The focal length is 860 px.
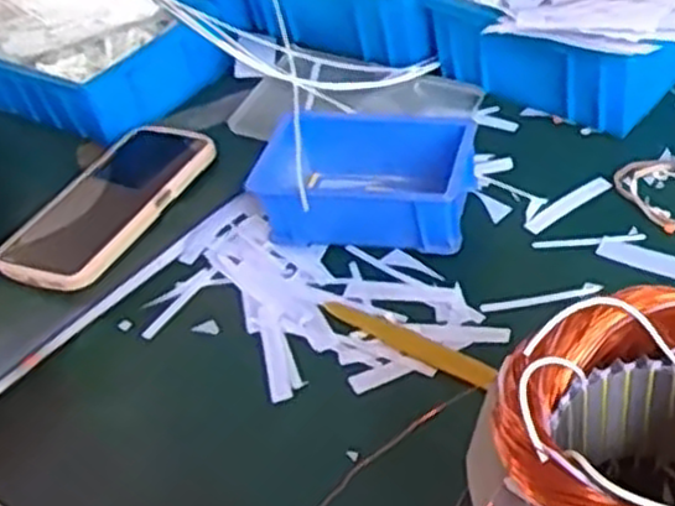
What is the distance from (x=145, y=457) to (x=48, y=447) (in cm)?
6.4

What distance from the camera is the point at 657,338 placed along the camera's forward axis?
348mm

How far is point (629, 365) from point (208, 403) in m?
0.287

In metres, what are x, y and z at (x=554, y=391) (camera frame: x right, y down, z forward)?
(0.089, 0.057, 0.339)

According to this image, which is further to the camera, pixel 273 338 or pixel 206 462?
pixel 273 338

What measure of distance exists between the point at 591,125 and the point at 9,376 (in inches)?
17.84

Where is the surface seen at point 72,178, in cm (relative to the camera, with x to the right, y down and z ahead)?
(-19.3, -5.4, 73.0)

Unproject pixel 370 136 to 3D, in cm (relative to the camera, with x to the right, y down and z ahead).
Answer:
(3.0, -8.7, 67.0)

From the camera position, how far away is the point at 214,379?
1.868 ft

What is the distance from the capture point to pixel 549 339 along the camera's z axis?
0.337 m

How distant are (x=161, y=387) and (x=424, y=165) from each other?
0.246m

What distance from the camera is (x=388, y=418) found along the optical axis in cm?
51.3

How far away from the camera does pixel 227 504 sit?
496 mm

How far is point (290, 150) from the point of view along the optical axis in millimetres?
652

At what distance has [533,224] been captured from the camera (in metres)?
0.614

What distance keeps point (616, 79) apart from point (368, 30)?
0.240 metres

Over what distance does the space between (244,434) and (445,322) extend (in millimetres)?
143

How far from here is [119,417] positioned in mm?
568

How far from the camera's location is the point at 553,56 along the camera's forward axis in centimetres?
65.6
